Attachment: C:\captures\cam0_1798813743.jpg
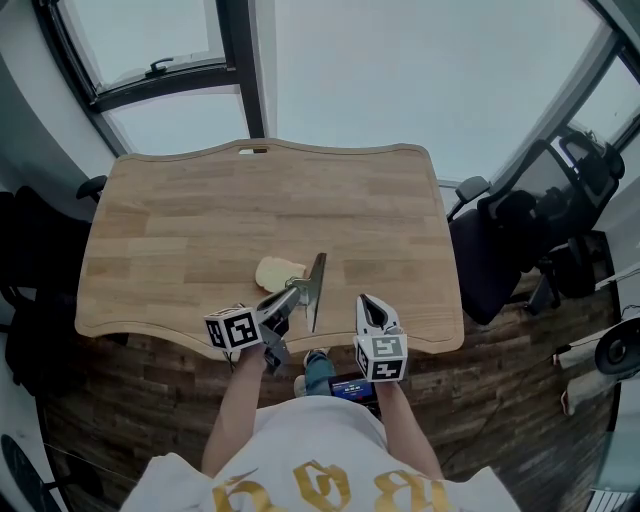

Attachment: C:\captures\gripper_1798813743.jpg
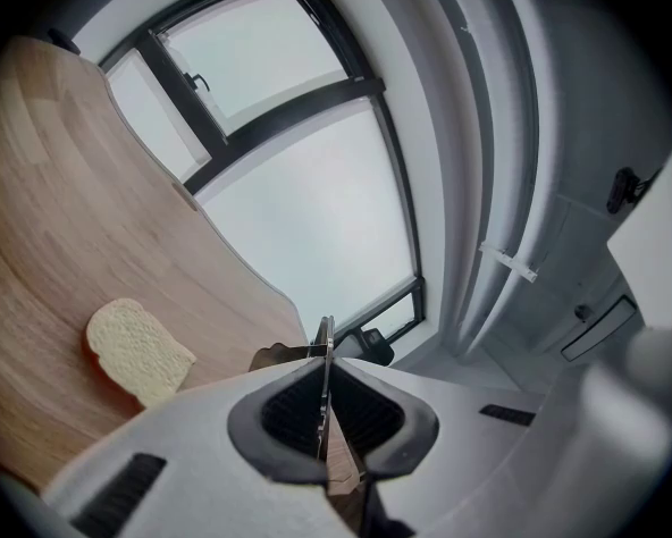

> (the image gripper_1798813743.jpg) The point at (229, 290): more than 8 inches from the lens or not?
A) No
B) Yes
B
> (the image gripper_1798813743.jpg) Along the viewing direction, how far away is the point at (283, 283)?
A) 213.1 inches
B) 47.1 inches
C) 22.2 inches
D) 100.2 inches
B
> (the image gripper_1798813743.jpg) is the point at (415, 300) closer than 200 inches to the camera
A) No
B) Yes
B
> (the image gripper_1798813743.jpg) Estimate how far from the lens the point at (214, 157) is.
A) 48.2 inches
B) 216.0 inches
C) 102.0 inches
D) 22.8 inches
D
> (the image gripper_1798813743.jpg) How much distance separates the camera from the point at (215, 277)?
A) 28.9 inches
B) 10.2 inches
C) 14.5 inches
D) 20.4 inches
C
